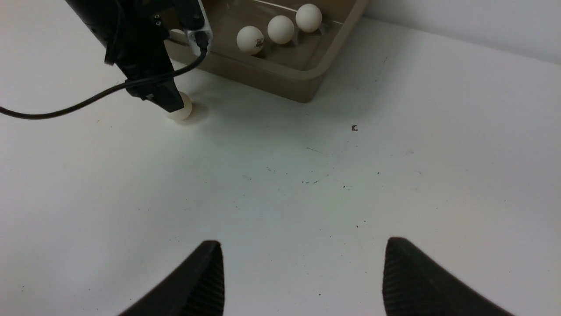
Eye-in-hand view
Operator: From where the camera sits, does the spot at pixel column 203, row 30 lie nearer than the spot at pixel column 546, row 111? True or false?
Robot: True
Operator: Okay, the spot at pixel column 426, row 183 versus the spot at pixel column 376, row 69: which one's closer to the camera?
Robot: The spot at pixel column 426, row 183
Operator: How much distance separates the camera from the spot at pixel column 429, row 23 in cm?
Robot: Roughly 59.8 centimeters
